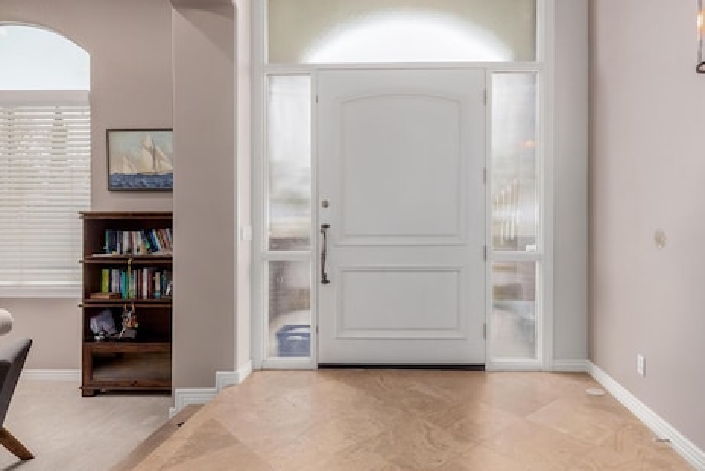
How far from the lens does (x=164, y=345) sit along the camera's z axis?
3.64 m

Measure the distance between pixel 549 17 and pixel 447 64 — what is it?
818mm

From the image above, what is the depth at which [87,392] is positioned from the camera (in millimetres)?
3743

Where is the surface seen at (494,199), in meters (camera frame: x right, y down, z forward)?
(1.08, -0.27, 3.19)

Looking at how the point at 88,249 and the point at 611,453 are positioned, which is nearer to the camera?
the point at 611,453

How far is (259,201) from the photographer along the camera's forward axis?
3369 millimetres

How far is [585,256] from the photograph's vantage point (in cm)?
305

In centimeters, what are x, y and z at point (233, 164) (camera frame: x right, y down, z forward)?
(-80, -49, 311)

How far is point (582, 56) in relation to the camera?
300 centimetres

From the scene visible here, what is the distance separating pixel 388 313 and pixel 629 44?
2.38m

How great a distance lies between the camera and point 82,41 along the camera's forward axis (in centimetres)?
406

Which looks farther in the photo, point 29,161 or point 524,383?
point 29,161

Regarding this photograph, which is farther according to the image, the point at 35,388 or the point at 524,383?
the point at 35,388

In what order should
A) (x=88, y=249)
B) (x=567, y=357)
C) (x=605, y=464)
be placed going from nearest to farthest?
(x=605, y=464), (x=567, y=357), (x=88, y=249)

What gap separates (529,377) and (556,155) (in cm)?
161

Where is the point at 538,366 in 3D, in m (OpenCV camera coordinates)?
(1.39, 0.98, 3.14)

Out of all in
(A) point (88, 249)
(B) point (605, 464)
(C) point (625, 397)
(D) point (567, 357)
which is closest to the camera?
(B) point (605, 464)

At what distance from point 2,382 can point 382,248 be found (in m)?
2.22

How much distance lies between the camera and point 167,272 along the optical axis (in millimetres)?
3737

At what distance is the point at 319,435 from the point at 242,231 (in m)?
1.49

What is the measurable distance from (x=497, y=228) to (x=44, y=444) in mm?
3291

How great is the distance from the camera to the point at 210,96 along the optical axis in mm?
3102

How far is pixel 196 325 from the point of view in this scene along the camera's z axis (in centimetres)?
316
